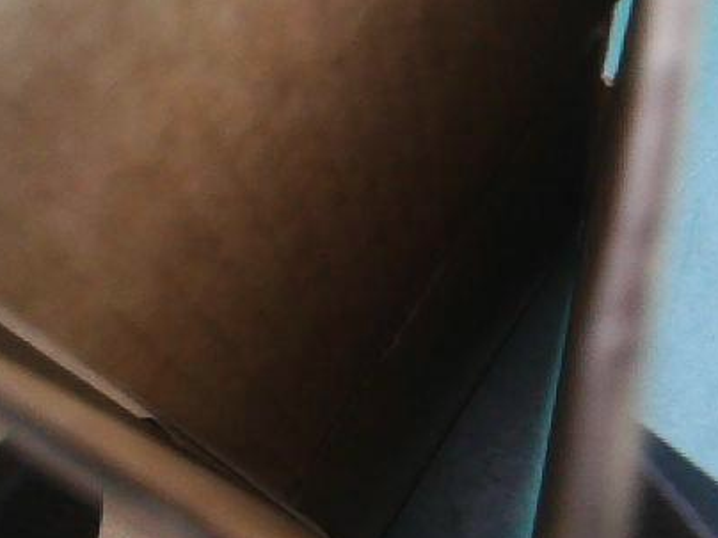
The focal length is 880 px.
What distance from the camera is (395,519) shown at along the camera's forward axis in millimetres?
208

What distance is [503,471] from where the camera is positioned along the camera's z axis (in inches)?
8.15

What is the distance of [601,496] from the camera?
11.2cm

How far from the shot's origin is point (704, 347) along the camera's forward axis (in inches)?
8.25

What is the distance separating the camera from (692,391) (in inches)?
8.14

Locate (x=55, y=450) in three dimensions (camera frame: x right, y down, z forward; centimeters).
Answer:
(-3.6, 2.1, 10.4)

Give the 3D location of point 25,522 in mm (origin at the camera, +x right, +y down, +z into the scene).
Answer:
(-36, 27, 95)

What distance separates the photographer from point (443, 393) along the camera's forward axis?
0.702ft

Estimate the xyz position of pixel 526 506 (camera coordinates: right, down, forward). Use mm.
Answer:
(38, 54, 204)

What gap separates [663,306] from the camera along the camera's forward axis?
0.701 ft

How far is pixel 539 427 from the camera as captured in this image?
0.685 feet

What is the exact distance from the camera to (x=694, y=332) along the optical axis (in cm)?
21.1

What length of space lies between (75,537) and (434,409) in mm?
115
